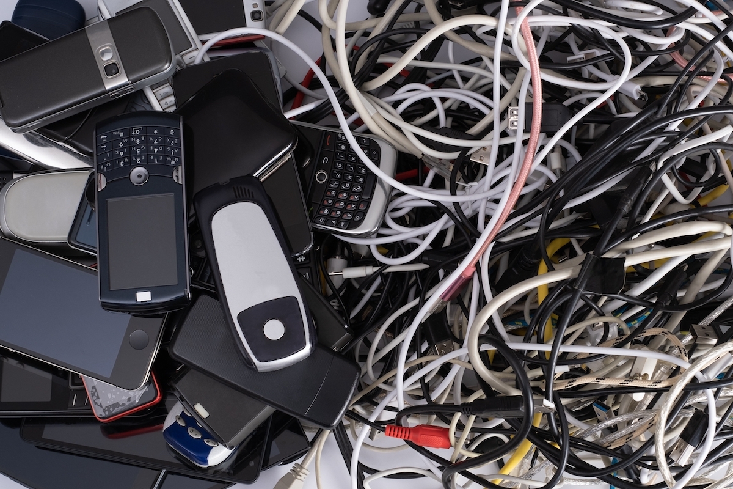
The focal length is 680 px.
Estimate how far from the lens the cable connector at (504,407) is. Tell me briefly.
34.3 cm.
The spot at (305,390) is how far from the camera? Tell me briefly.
I'd say 38.7 cm.
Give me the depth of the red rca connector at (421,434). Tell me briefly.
39.8 cm or so.
